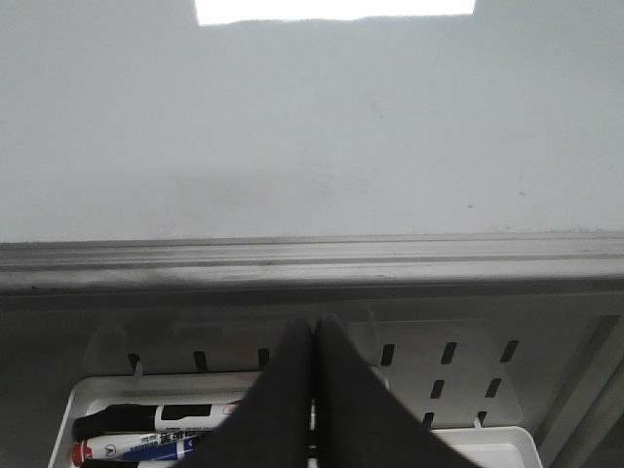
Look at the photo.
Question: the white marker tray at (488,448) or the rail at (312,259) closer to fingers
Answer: The rail.

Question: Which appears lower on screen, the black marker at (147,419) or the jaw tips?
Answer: The black marker at (147,419).

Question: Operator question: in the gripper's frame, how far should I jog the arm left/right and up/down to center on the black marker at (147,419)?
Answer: Left 0.101 metres, down 0.144 metres.

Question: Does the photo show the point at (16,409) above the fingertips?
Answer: No.

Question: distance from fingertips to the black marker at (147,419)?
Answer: 0.222 metres.

